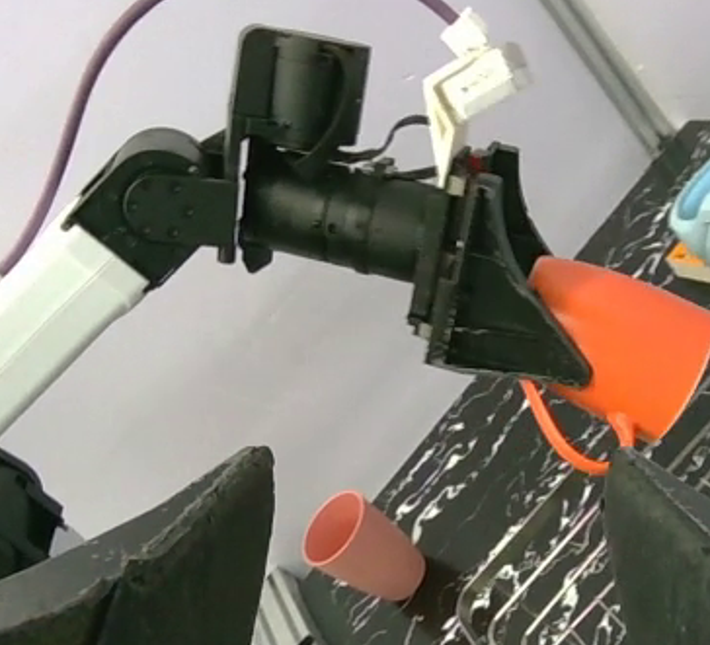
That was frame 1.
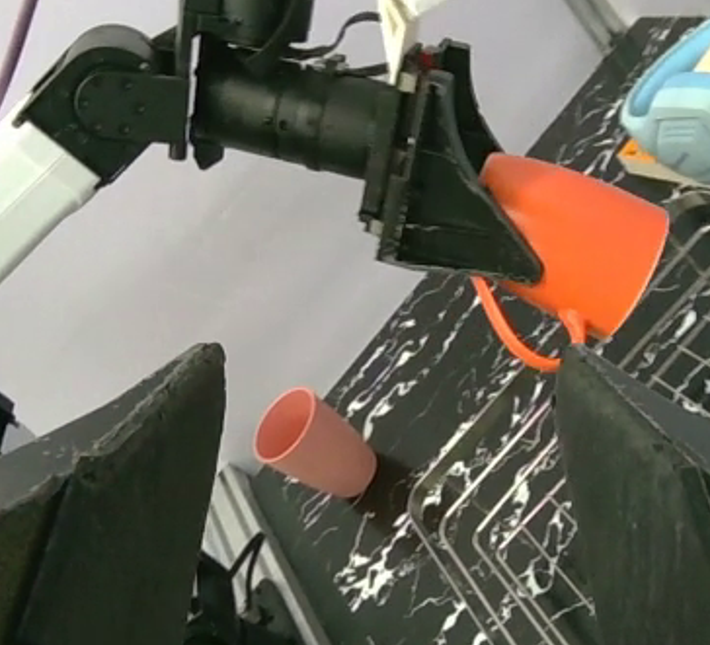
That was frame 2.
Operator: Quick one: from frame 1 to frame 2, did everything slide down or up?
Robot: Up
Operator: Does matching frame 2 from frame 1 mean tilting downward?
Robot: Yes
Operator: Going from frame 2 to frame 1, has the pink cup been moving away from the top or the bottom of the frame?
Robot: The top
